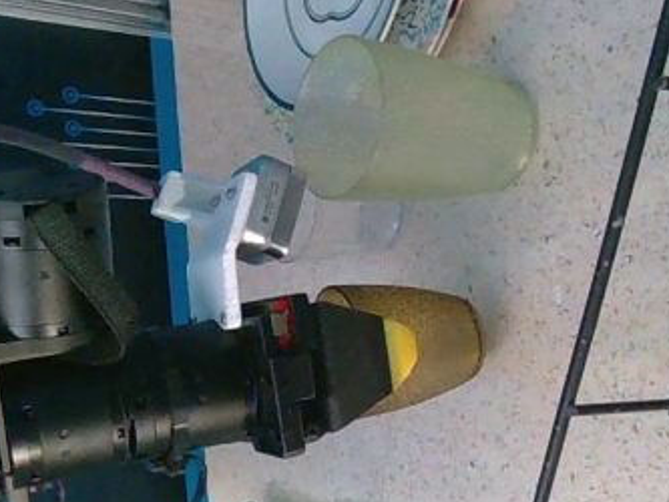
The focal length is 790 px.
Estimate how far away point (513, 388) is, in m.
0.44
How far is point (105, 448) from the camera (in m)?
0.32
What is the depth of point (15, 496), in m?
0.31
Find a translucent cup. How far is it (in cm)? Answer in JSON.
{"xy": [394, 123], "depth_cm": 36.1}
